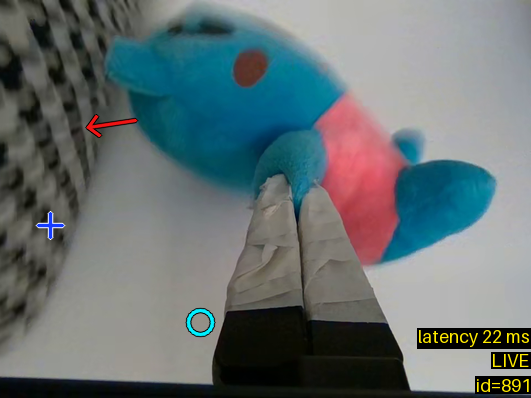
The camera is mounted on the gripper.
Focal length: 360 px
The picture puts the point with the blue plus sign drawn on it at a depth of 18 centimetres.
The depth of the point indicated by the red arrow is 20 centimetres.
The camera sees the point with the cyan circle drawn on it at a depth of 22 centimetres.
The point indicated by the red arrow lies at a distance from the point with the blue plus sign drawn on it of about 6 centimetres.
